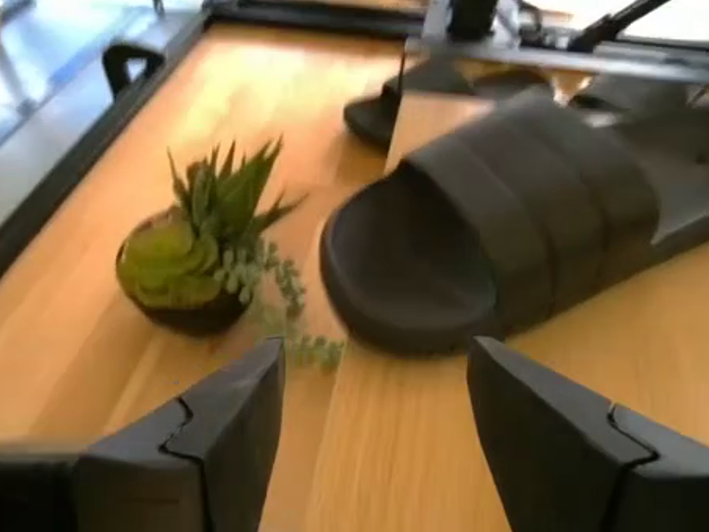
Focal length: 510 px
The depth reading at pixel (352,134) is fifty-six centimetres.
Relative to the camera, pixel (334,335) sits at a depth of thirty-nine centimetres.
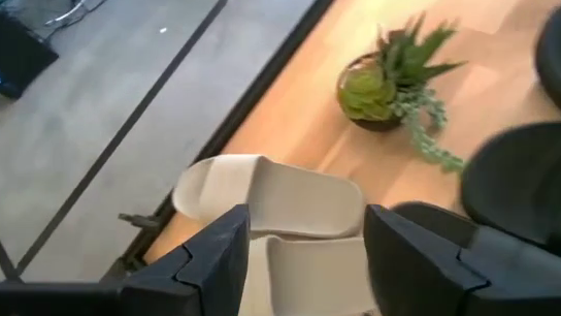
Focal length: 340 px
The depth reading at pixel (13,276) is one hundred seventy-four centimetres.
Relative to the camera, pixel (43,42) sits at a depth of two hundred forty-five centimetres.
